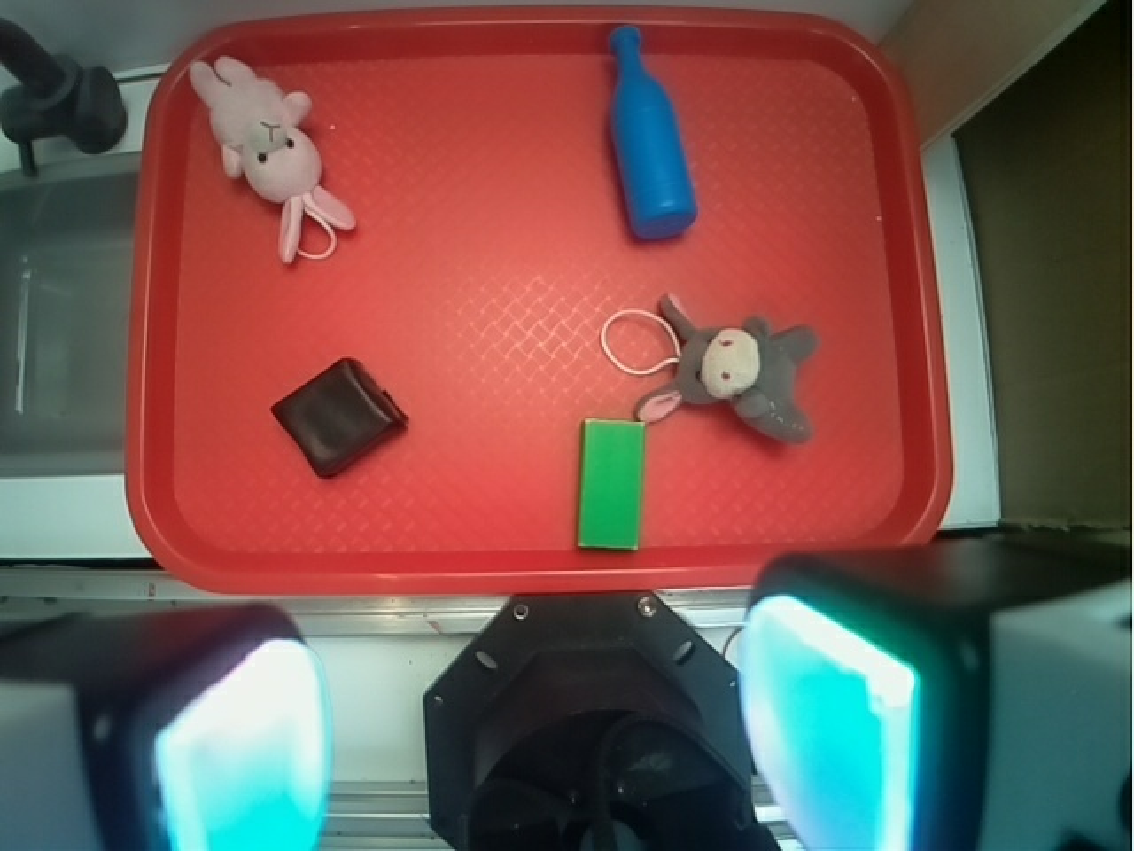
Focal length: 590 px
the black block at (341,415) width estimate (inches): 2
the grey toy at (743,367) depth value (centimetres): 26
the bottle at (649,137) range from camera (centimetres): 28
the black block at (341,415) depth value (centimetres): 27
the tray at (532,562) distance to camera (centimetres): 28
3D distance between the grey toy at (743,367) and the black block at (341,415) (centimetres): 19
